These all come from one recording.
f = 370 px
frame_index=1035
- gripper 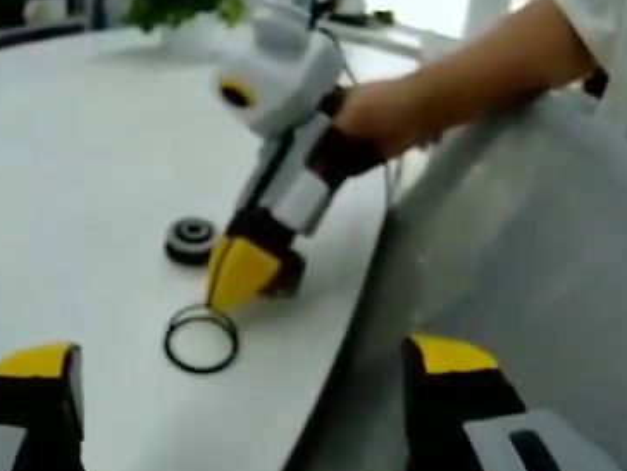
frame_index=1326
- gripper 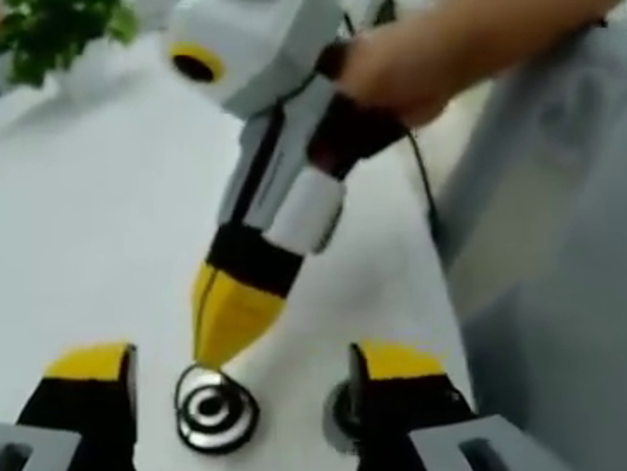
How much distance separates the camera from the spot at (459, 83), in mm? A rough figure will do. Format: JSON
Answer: {"answer_mm": 182}
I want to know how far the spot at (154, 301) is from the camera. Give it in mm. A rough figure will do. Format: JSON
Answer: {"answer_mm": 239}
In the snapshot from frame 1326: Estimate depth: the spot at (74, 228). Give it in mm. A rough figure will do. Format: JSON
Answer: {"answer_mm": 300}
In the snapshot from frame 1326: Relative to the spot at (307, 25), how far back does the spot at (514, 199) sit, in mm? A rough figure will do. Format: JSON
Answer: {"answer_mm": 103}
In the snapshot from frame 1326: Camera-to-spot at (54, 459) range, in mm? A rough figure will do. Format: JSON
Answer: {"answer_mm": 47}
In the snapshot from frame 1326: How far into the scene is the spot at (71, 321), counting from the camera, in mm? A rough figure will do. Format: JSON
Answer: {"answer_mm": 217}
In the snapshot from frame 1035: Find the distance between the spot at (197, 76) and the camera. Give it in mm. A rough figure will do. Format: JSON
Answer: {"answer_mm": 691}
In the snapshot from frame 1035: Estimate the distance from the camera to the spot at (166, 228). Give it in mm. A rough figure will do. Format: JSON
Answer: {"answer_mm": 290}
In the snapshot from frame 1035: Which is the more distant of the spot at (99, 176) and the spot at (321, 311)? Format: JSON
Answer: {"answer": "spot at (99, 176)"}
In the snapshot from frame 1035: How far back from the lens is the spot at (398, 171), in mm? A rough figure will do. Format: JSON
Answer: {"answer_mm": 485}
